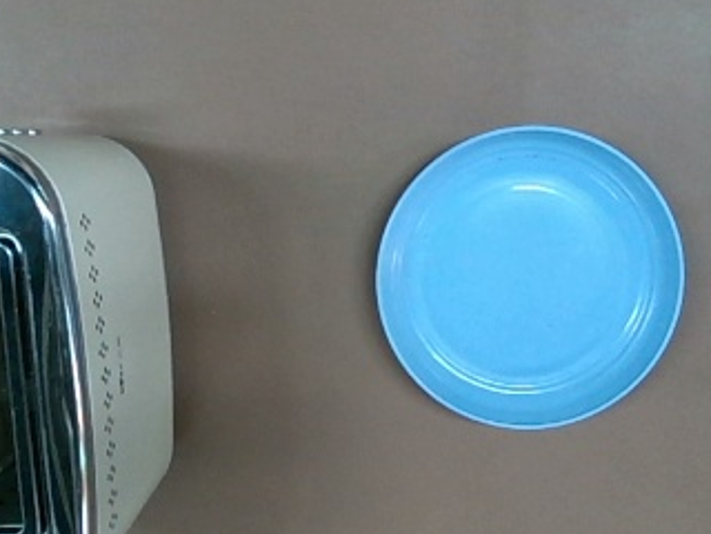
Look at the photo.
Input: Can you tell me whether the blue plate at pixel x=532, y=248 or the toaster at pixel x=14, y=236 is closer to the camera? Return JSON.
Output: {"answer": "toaster"}
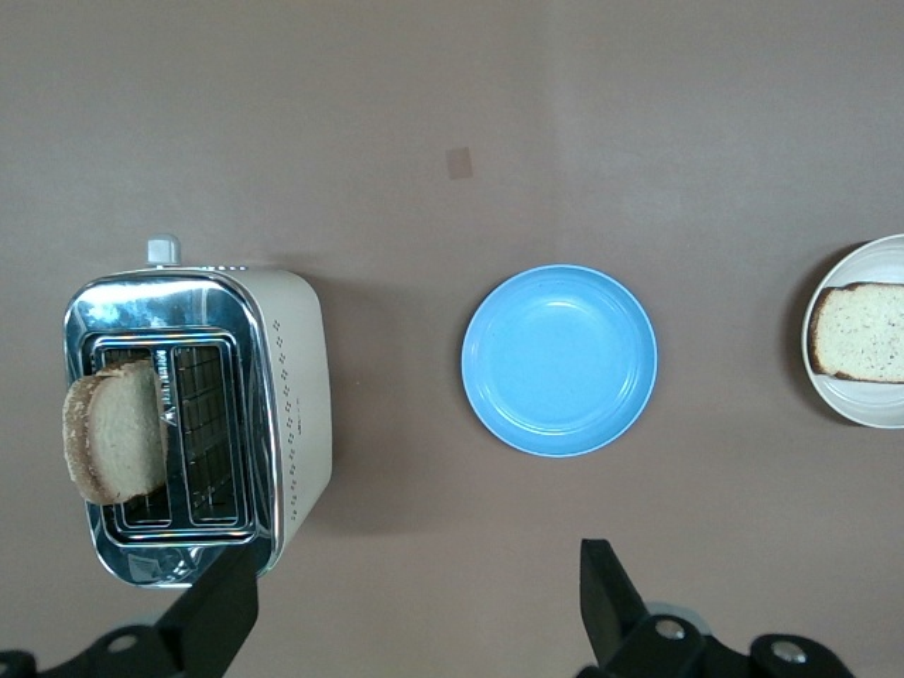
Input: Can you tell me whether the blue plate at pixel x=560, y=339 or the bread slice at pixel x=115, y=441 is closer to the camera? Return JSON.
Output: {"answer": "bread slice"}
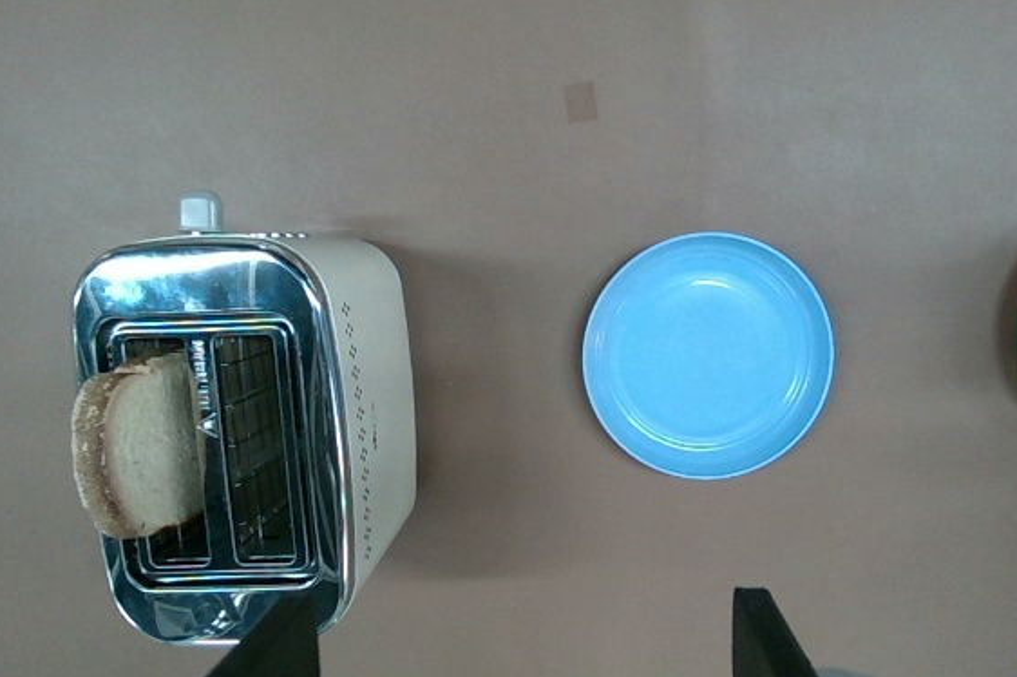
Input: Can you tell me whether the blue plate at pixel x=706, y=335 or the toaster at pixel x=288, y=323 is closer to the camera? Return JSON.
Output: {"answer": "toaster"}
